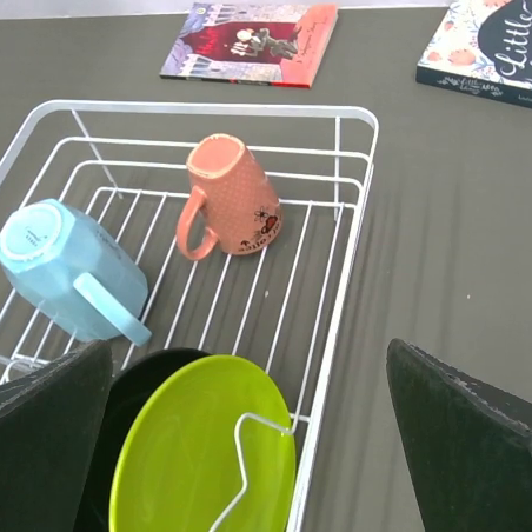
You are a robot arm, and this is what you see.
Forward distance along the tool axis, fingertips to the dish rack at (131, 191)? Use m. Round it. Tell me briefly.
It's 0.31 meters.
Horizontal alignment with the green plate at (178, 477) requires moving which way, left or right? Tell me briefly.
left
Lateral shift needed to align the end effector with the dish rack? Use m. Round it. Tell me briefly.
It comes to 0.13 meters left.
The mug at (234, 197), left of the hand or right of it? Tell me briefly.
Left, that's it.
The mug at (234, 197) — how far ahead of the fingertips along the approach axis? Use m. Round it. Tell me briefly.
Close to 0.20 meters.
